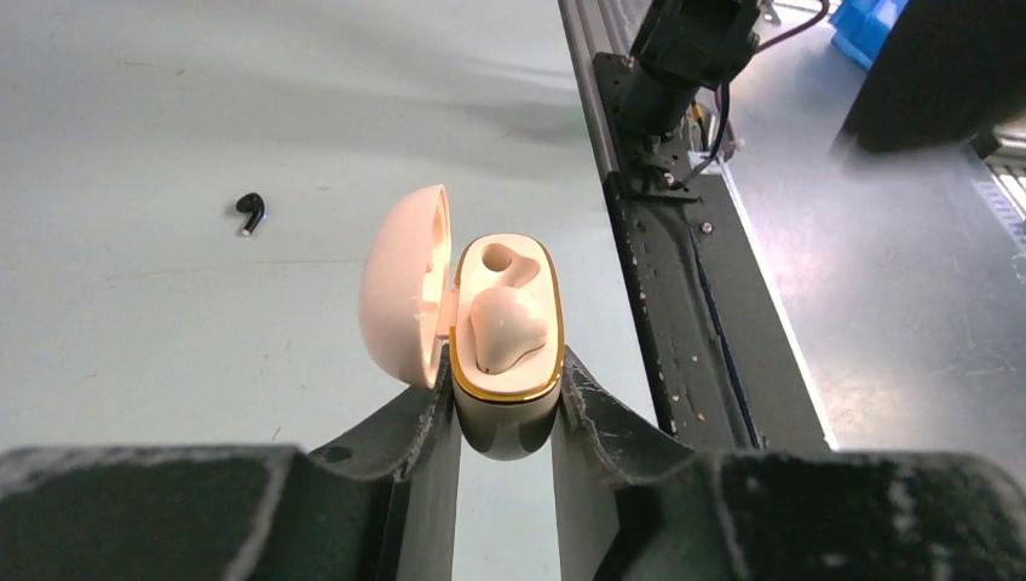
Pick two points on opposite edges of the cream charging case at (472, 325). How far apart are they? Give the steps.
True span ≈ 4.2 cm
Edge pixels: (365, 262), (560, 377)
Span in pixels = √((560 − 365)² + (377 − 262)²) = 226 px
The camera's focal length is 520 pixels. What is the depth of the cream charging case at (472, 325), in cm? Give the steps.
Depth = focal length × true span ÷ span in pixels = 520 × 4.2 ÷ 226 = 9.7 cm
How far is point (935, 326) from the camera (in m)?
0.46
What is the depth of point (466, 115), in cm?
47.4
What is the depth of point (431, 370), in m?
0.10
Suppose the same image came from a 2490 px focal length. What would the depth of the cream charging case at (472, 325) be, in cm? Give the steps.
Depth = focal length × true span ÷ span in pixels = 2490 × 4.2 ÷ 226 = 46.3 cm
